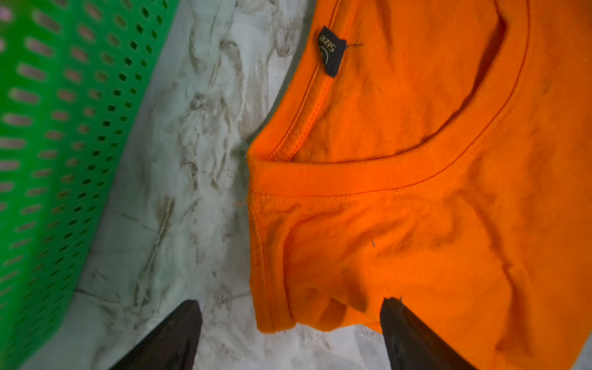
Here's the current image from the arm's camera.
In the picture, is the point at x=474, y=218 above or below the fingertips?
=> The point at x=474, y=218 appears above the fingertips in the picture.
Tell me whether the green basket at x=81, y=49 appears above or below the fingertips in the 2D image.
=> In the 2D image, the green basket at x=81, y=49 is above the fingertips.
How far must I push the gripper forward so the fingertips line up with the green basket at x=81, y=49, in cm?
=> Roughly 3 cm ahead of the tips.
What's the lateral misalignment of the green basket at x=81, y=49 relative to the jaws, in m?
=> Best guess: 0.08 m left.
